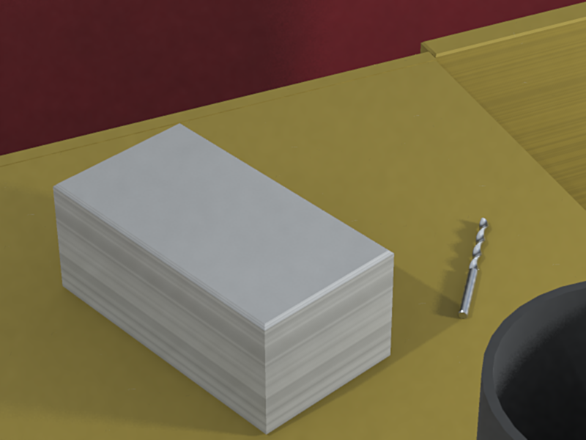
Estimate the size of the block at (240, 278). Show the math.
Actual size: about 12.5 cm
Edges: (89, 168), (365, 369)
Size in the image = sqrt((365 - 89)^2 + (369 - 168)^2) = 341 px
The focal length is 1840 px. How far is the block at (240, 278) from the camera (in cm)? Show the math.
Distance from the camera = focal length * actual size / size in the image = 1840 * 12.5 / 341 = 67.4 cm
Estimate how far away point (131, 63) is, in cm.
133.8
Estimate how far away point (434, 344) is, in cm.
66.9
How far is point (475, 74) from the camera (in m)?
0.849
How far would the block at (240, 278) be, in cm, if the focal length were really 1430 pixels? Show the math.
Distance from the camera = focal length * actual size / size in the image = 1430 * 12.5 / 341 = 52.4 cm
